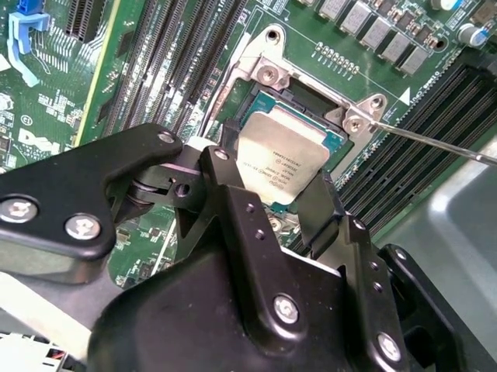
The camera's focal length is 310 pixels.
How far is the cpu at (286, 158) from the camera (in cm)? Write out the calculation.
Actual size: about 4.2 cm
Opposite edges: (239, 133), (314, 174)
Apparent size = sqrt((314 - 239)^2 + (174 - 133)^2) = 85 px
Depth = focal length * actual size / apparent size = 310 * 4.2 / 85 = 15.3 cm
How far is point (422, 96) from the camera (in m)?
0.14
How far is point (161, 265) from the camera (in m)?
0.20
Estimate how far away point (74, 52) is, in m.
0.13
